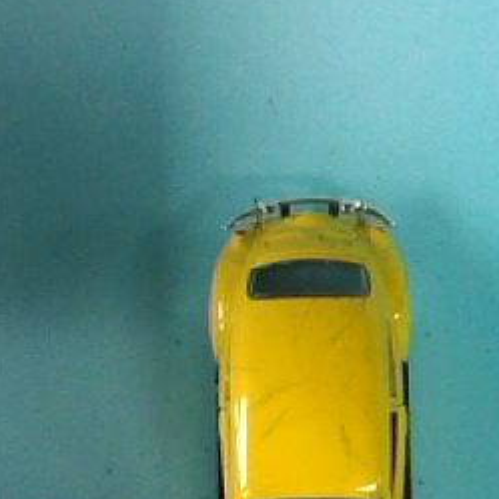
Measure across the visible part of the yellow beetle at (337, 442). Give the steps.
Real size ≈ 4.0 cm
Endpoints: (219, 442), (409, 442)
Apparent size = 409 − 219 = 190 px
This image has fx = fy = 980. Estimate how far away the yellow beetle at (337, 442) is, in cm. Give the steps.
Distance = focal length × real size ÷ apparent size = 980 × 4.0 ÷ 190 = 20.6 cm
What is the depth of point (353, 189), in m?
0.260
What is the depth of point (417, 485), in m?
0.249
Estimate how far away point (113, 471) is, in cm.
25.1
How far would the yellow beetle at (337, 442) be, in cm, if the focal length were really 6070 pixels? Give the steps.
Distance = focal length × real size ÷ apparent size = 6070 × 4.0 ÷ 190 = 127.8 cm
